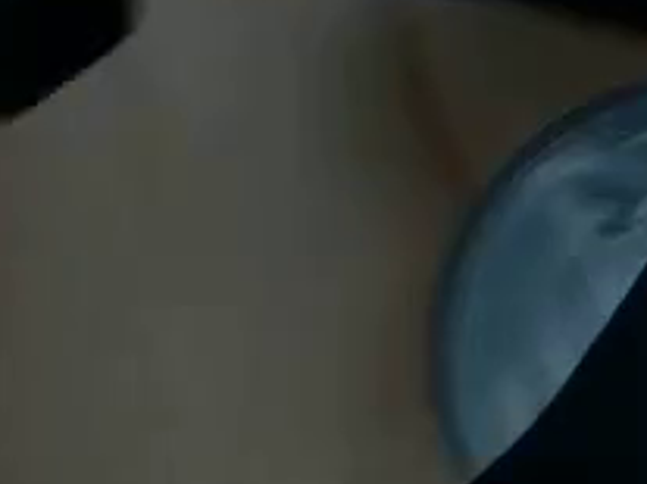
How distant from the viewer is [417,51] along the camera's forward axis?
242 mm

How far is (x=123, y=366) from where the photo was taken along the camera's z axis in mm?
235

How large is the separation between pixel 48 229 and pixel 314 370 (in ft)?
0.29

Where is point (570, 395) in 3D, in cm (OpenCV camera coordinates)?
(1.7, 1.1, 7.2)

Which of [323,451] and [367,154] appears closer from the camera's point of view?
[323,451]

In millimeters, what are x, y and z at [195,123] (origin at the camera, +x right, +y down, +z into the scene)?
(-30, -30, 263)

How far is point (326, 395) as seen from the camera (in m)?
0.21

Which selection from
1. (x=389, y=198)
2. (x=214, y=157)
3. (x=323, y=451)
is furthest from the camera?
(x=214, y=157)

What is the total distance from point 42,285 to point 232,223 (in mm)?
48

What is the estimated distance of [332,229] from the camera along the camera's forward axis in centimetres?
22.7

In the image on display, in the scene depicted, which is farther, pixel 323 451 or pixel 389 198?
pixel 389 198

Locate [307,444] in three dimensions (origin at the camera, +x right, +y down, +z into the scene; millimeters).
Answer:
(-2, 38, 205)

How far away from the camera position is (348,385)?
207 millimetres

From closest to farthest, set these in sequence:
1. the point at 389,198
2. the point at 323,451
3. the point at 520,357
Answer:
the point at 520,357
the point at 323,451
the point at 389,198

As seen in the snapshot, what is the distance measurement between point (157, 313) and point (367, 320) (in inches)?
1.99

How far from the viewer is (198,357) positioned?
228 mm

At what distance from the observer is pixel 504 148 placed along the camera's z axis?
0.22m

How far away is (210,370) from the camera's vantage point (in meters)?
0.22

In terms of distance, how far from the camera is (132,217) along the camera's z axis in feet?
0.84

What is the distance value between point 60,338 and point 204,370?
40mm

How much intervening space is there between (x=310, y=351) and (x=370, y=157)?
4.6 centimetres
